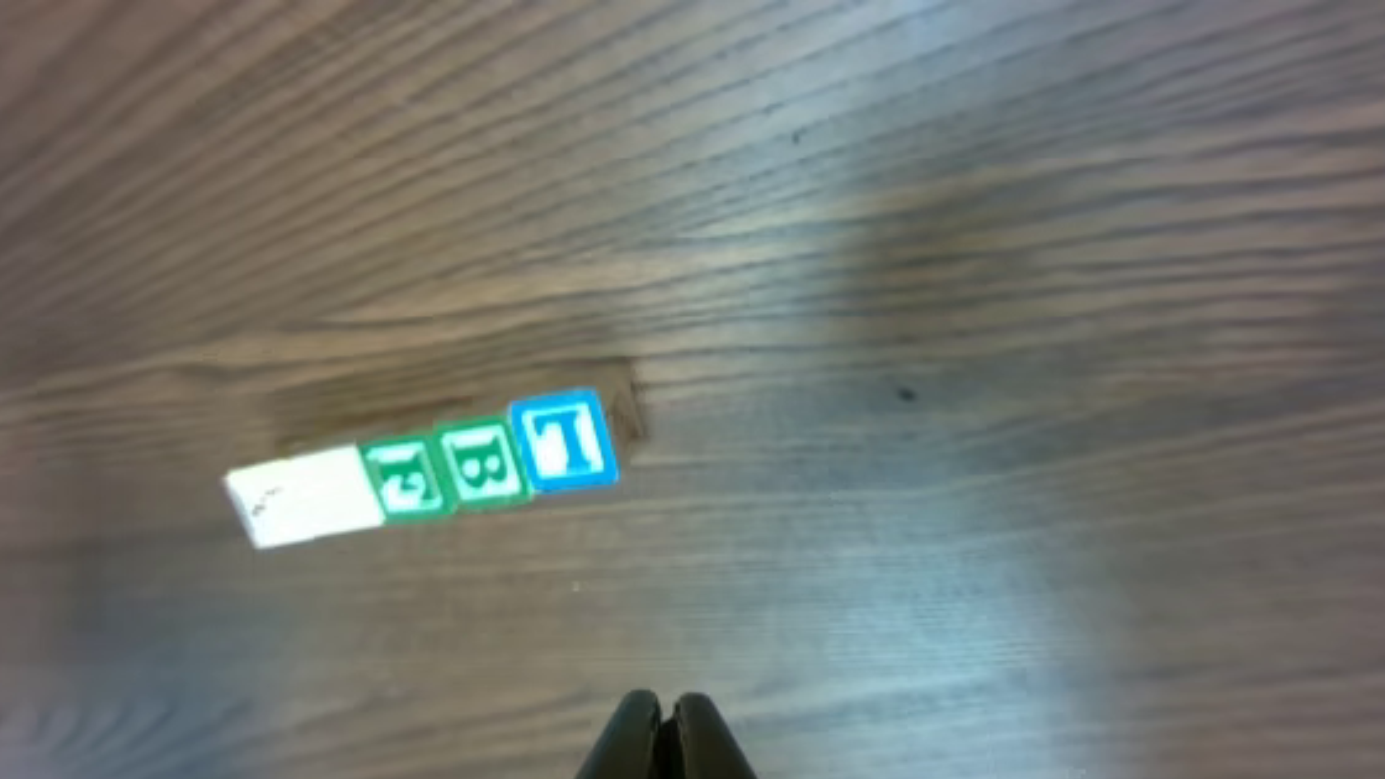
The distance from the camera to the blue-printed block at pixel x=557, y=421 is 0.24m.
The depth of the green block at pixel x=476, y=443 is 0.25m.
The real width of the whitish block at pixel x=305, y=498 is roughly 0.03m.
